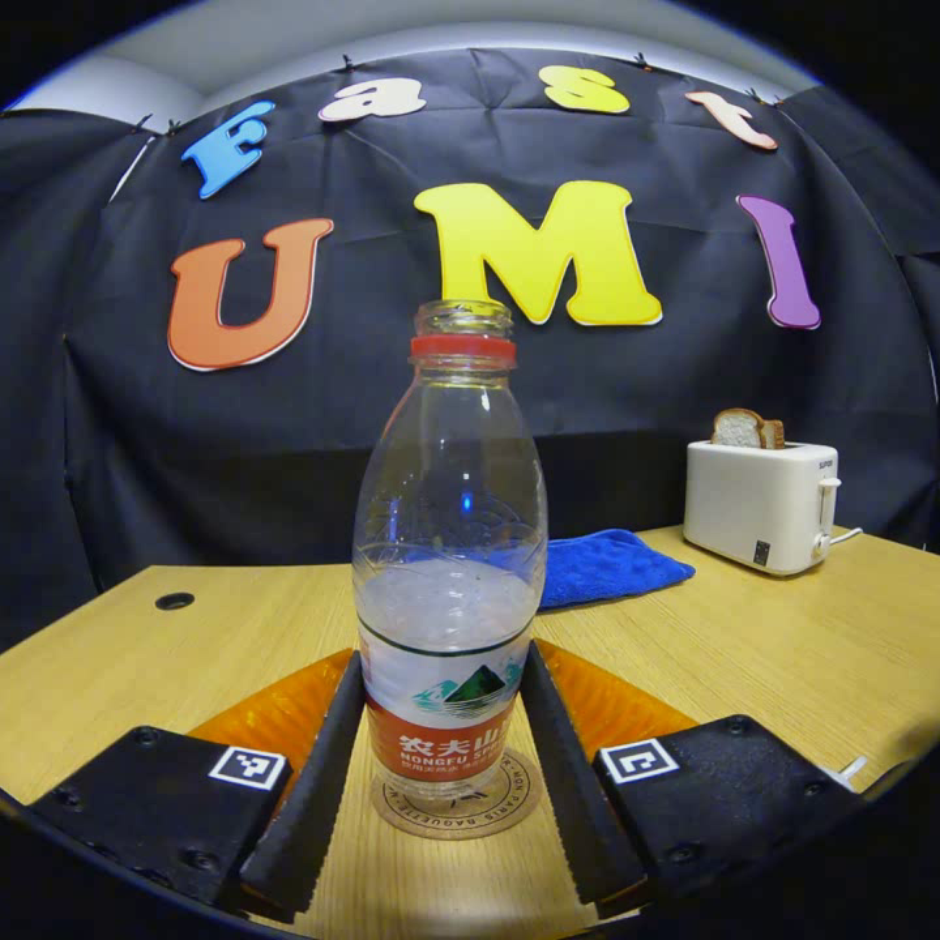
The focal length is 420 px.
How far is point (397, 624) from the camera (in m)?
0.103
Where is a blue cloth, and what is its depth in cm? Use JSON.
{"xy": [602, 565], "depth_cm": 41.4}
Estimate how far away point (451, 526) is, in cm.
10.0
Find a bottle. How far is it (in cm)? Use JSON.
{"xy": [452, 507], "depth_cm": 10.0}
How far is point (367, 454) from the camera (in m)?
0.547
